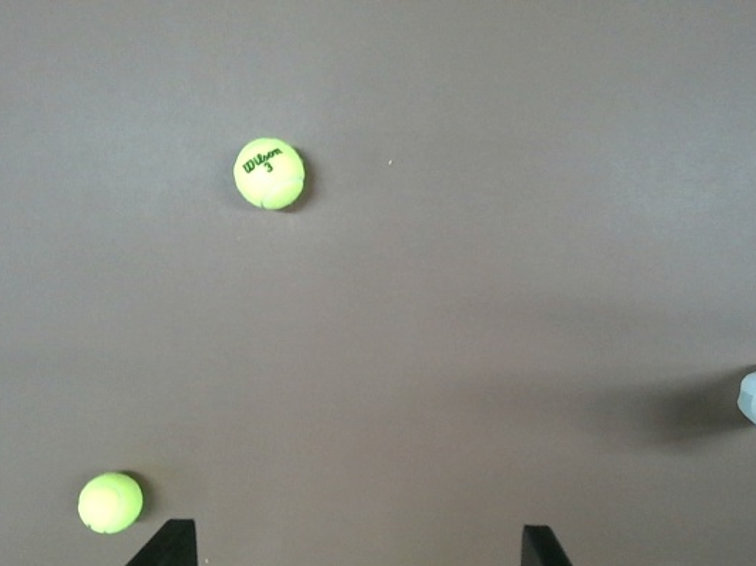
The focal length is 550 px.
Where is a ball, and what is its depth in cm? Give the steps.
Pixel: (268, 164)
Opposite edges: (269, 138), (269, 208)
Size in pixels = 208 - 138 = 70 px
Real size ~ 6.6 cm
Distance = focal length * real size / size in pixels = 550 * 6.6 / 70 = 51.9 cm
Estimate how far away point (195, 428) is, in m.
0.650
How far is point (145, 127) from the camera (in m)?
0.577
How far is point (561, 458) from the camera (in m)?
0.654
